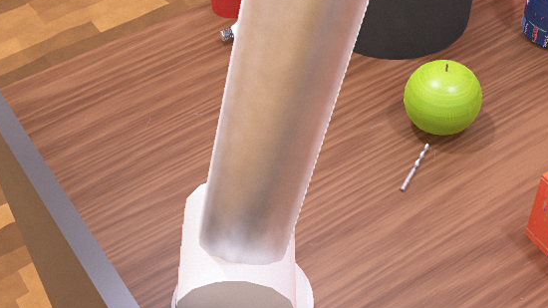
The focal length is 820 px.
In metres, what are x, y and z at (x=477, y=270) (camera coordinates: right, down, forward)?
(0.192, 0.110, 0.782)

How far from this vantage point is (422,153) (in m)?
0.88

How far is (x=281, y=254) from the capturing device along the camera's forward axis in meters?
0.64

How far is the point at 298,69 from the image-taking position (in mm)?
485

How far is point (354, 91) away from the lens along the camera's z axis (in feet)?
3.15

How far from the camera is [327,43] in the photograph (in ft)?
1.55

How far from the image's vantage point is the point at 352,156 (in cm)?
88.8

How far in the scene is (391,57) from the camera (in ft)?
3.25

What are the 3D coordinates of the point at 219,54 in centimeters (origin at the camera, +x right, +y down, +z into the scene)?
(-6.7, -12.3, 101.5)

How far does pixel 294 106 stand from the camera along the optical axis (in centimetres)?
50.6

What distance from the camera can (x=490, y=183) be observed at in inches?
33.64
